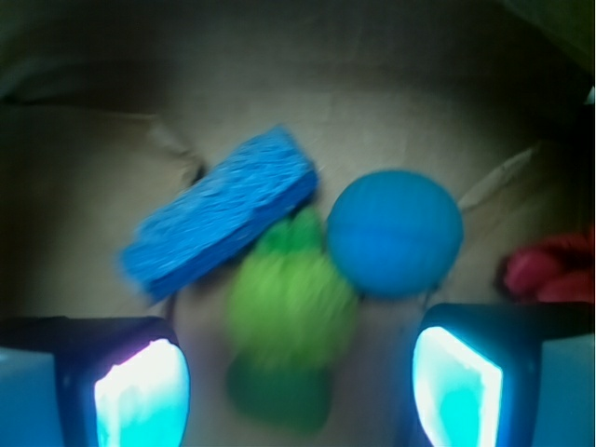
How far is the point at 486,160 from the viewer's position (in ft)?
0.357

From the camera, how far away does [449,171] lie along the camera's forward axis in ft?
0.364

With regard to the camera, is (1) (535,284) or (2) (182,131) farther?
(2) (182,131)

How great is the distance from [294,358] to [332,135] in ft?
0.262

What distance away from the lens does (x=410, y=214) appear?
8.2 cm

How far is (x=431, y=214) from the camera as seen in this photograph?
0.082 metres

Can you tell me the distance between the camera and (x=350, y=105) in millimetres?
115

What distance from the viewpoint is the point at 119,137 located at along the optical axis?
0.124 metres

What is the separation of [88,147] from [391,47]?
0.413 feet

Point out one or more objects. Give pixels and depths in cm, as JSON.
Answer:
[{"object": "teal-blue ball", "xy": [396, 234], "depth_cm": 8.2}, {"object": "green animal", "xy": [290, 326], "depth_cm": 9.1}, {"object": "blue sponge", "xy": [224, 209], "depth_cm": 9.4}]

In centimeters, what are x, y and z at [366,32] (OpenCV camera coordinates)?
(2.8, -6.6, 10.1)

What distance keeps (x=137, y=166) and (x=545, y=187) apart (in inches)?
6.12

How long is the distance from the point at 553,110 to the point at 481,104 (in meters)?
0.025

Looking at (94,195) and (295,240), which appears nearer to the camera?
(295,240)

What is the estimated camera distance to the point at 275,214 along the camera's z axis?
0.098m

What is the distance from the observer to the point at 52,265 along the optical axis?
129mm

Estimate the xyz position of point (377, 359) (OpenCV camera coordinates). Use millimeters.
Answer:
(36, 50, 115)

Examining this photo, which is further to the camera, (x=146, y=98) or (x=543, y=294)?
(x=146, y=98)
